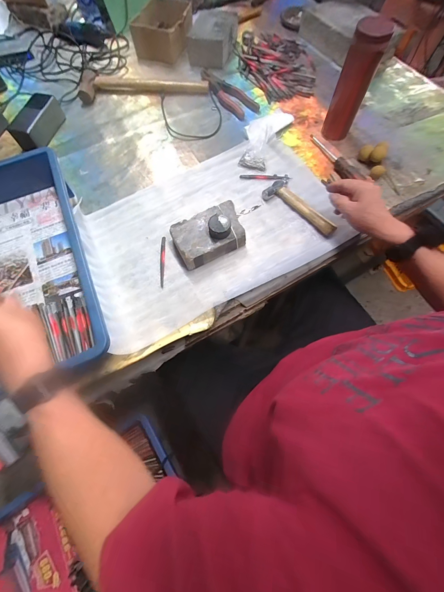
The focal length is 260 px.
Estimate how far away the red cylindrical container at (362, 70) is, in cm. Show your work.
Opposite edges: (379, 15), (336, 141)
Physical size parallel to the image plane ≈ 25.8 cm
Size in pixels = √((379 - 336)² + (141 - 15)²) = 133 px
Depth = focal length · physical size / size in pixels = 260 · 25.8 / 133 = 50.4 cm
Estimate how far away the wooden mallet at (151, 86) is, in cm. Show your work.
Opposite edges: (78, 87), (209, 87)
Physical size parallel to the image plane ≈ 32.2 cm
Size in pixels = 209 - 78 = 131 px
Depth = focal length · physical size / size in pixels = 260 · 32.2 / 131 = 63.9 cm
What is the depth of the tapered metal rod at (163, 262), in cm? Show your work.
Opposite edges: (163, 236), (161, 288)
Physical size parallel to the image plane ≈ 9.6 cm
Size in pixels = √((163 - 161)² + (288 - 236)²) = 52 px
Depth = focal length · physical size / size in pixels = 260 · 9.6 / 52 = 48.0 cm
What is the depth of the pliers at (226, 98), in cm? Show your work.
Opposite edges: (202, 69), (256, 113)
Physical size parallel to the image plane ≈ 18.0 cm
Size in pixels = √((256 - 202)² + (113 - 69)²) = 70 px
Depth = focal length · physical size / size in pixels = 260 · 18.0 / 70 = 66.9 cm
